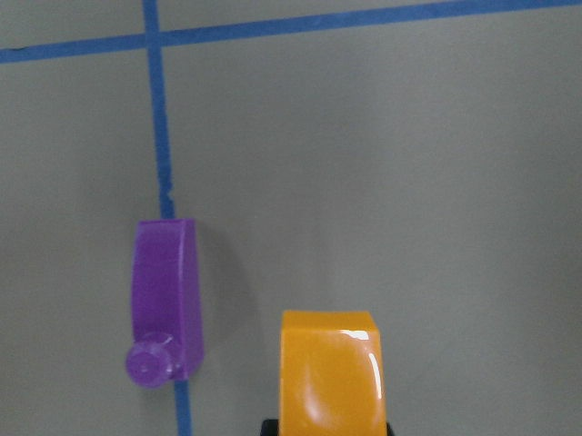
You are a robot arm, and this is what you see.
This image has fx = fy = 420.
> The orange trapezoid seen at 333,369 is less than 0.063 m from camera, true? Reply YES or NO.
NO
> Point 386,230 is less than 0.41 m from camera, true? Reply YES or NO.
YES
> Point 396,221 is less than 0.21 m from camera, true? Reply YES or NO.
NO
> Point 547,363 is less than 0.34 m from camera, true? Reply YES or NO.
YES
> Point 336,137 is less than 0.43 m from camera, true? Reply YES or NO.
YES
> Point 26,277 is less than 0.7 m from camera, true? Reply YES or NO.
YES
